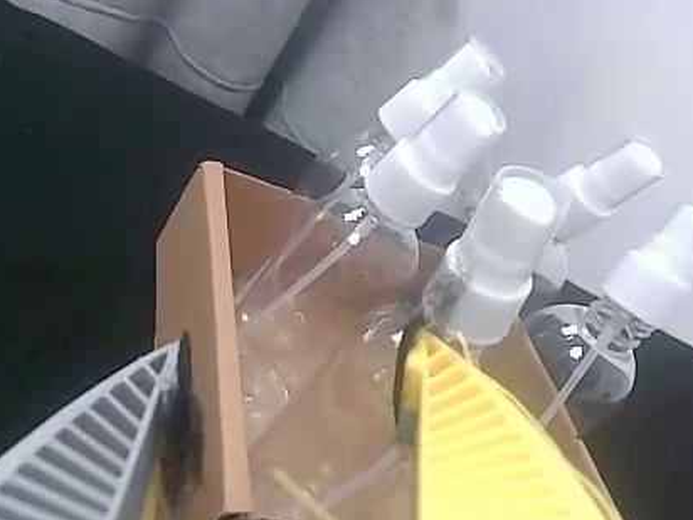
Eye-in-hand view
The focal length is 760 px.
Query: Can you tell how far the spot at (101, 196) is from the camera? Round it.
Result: 32 cm
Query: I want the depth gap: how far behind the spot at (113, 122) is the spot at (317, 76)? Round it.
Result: 24 cm
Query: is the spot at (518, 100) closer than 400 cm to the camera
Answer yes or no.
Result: yes
